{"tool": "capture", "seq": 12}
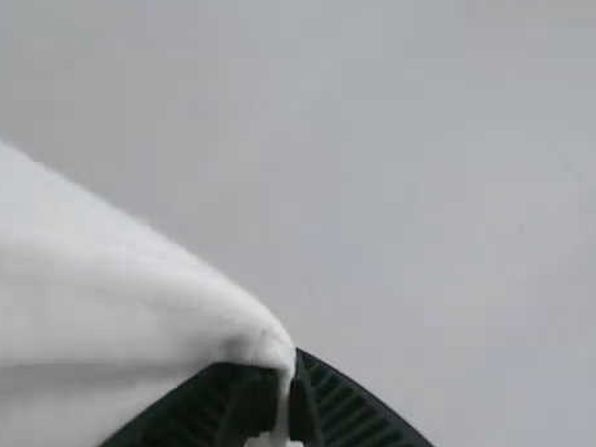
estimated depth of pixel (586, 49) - 12.6 inches
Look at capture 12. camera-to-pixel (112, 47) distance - 11.8 inches
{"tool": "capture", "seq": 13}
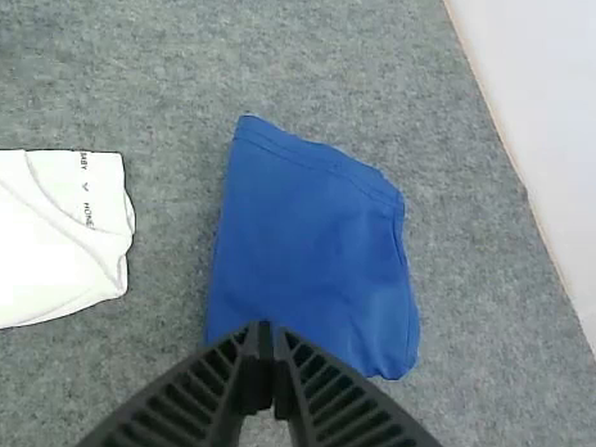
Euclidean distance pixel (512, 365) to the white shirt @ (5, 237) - 14.5 inches
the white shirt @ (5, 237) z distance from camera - 13.2 inches
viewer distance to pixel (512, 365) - 17.7 inches
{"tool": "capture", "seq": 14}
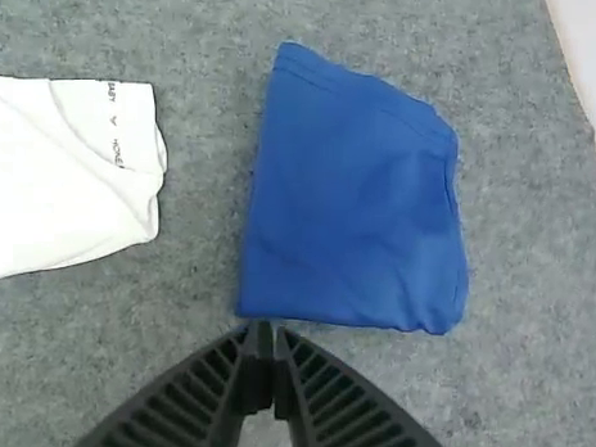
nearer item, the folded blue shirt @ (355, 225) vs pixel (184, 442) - pixel (184, 442)
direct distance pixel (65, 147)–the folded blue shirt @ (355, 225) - 6.8 inches
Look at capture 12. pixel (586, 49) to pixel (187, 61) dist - 8.5 inches
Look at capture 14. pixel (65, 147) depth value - 13.0 inches
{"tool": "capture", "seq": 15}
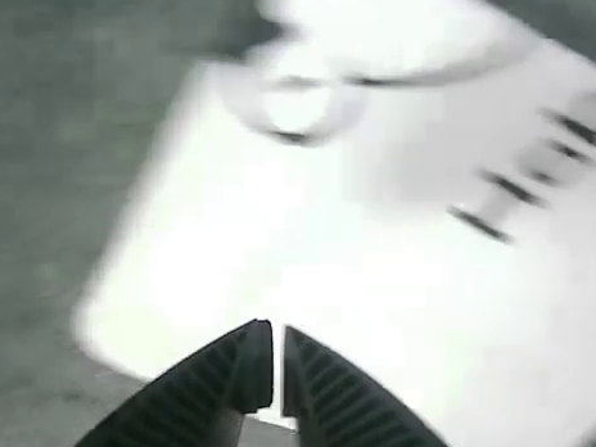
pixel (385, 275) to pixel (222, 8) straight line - 3.7 inches
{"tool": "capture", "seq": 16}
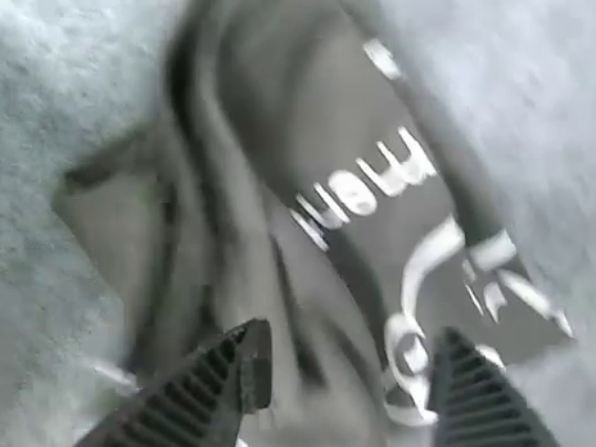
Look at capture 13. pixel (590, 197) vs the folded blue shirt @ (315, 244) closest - the folded blue shirt @ (315, 244)
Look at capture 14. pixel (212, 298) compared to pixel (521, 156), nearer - pixel (212, 298)
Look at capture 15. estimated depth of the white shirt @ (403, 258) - 7.4 inches
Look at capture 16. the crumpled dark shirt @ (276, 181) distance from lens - 8.4 inches
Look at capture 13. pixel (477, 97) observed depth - 22.2 inches
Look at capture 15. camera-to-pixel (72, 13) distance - 6.4 inches
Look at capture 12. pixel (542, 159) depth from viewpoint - 12.2 inches
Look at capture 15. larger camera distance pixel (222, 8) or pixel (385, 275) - pixel (385, 275)
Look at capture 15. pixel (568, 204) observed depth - 7.0 inches
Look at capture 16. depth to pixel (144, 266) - 8.6 inches
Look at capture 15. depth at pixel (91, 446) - 3.5 inches
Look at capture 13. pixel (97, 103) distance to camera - 15.7 inches
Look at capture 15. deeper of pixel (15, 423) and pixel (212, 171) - pixel (15, 423)
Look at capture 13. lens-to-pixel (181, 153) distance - 16.1 inches
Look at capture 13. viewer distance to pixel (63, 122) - 15.1 inches
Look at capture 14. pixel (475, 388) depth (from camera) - 15.0 inches
